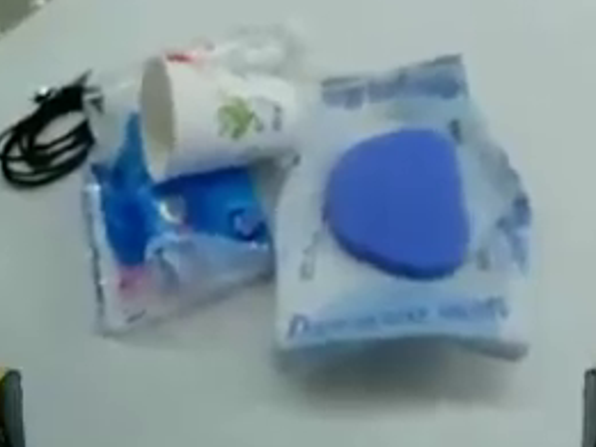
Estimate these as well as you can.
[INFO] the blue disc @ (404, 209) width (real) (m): 0.07
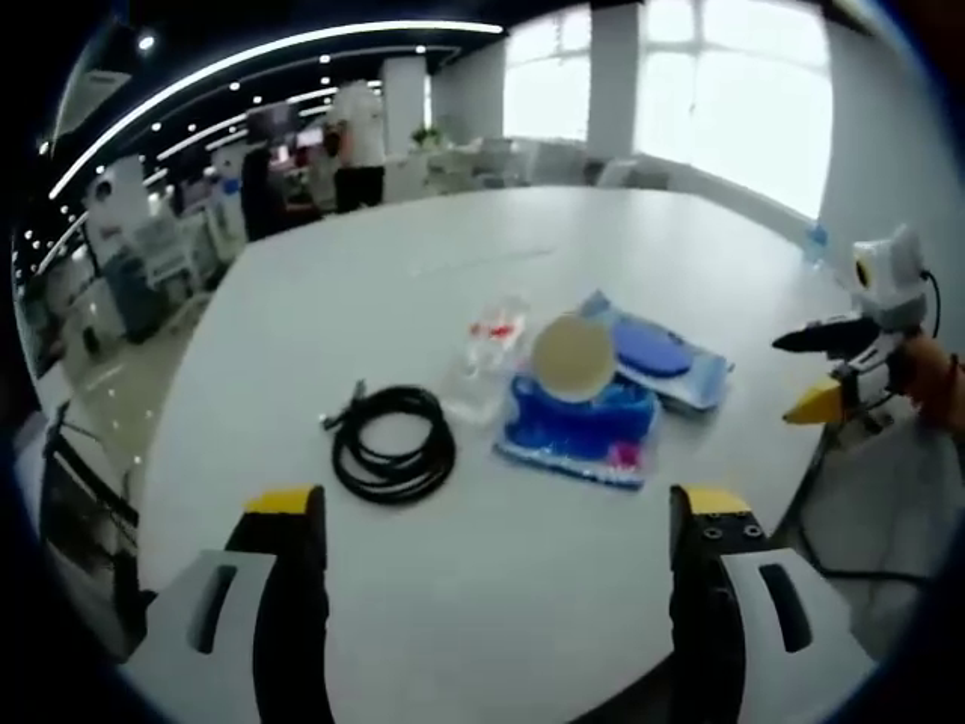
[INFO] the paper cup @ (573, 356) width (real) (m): 0.07
